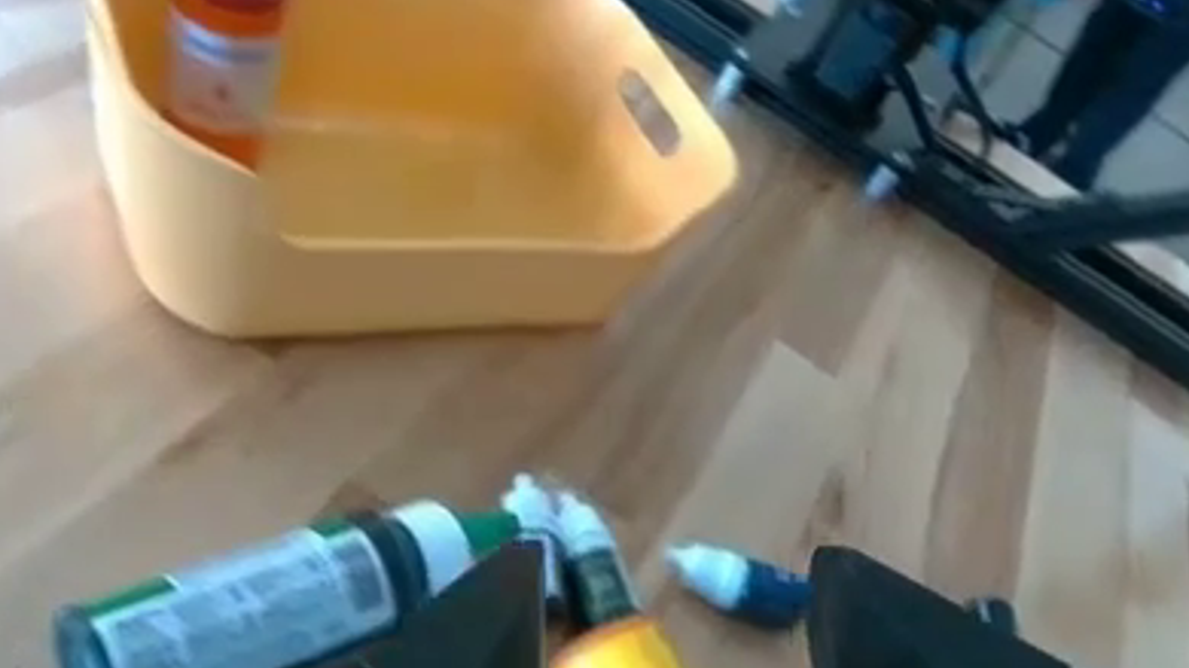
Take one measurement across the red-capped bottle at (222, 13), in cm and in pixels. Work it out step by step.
Physical size ≈ 3.3 cm
Endpoints: (170, 11), (280, 16)
Apparent size = √((280 − 170)² + (16 − 11)²) = 110 px
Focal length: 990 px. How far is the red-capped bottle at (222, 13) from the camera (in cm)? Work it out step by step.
Depth = focal length × physical size ÷ apparent size = 990 × 3.3 ÷ 110 = 29.7 cm
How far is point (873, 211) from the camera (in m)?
0.572
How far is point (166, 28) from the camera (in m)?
0.328
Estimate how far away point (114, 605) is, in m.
0.215
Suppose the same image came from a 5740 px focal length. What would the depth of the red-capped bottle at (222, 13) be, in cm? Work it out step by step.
Depth = focal length × physical size ÷ apparent size = 5740 × 3.3 ÷ 110 = 172.2 cm
